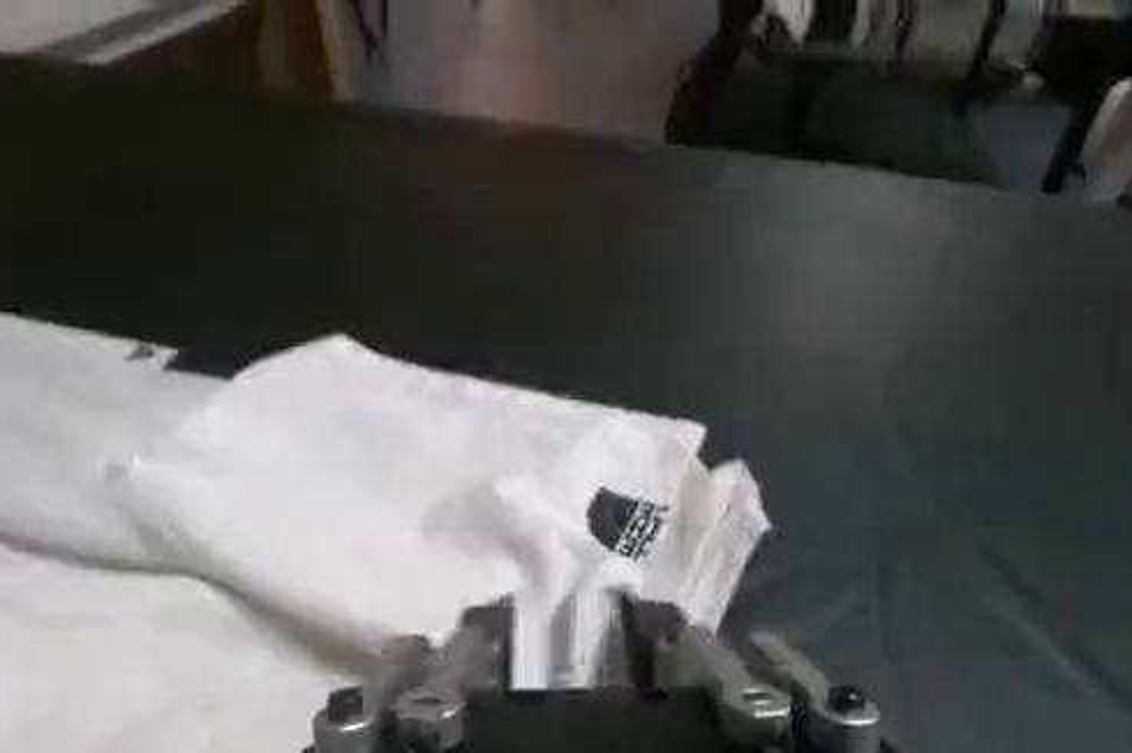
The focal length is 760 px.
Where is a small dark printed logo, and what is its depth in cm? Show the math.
Pixel: (627, 520)
Edge pixels: (588, 515), (657, 534)
Size in the image = sqrt((657 - 588)^2 + (534 - 515)^2) = 72 px
Actual size: about 2.4 cm
Depth = focal length * actual size / size in the image = 760 * 2.4 / 72 = 25.3 cm
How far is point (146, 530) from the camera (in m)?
0.260
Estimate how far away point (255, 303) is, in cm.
39.3
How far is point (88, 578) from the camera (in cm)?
25.2
